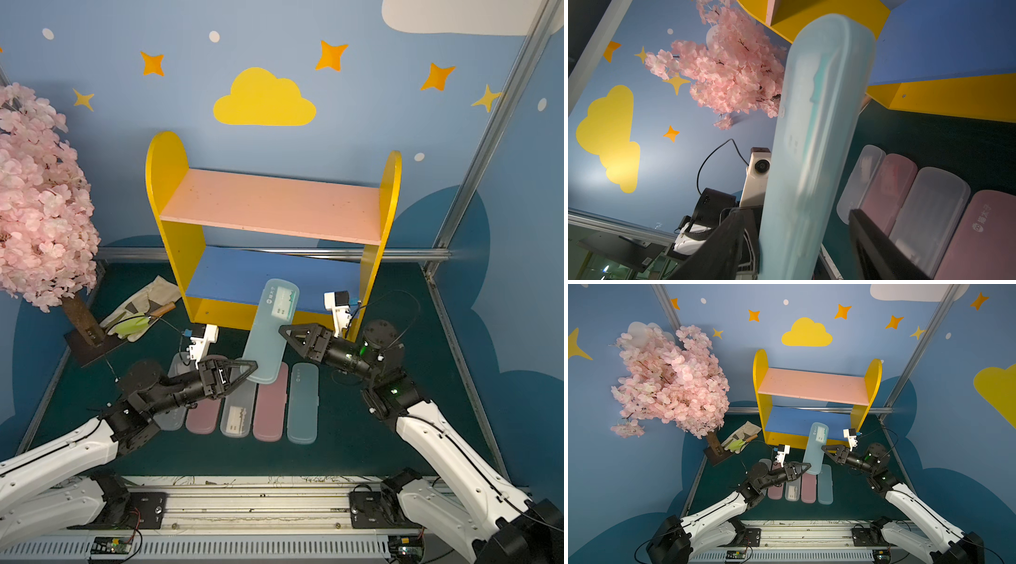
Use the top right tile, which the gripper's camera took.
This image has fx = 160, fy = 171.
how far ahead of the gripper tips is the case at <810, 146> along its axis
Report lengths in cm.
1.0 centimeters
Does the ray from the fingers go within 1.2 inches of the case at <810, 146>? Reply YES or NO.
NO
